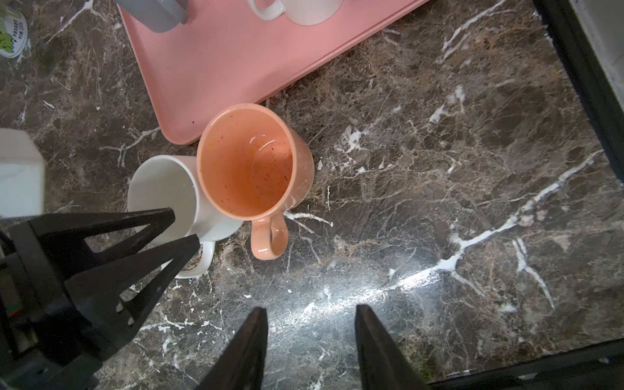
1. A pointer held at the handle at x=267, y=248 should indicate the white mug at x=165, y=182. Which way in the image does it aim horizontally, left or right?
left
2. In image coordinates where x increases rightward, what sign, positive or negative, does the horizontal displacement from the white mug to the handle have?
positive
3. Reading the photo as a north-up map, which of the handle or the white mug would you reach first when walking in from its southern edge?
the handle
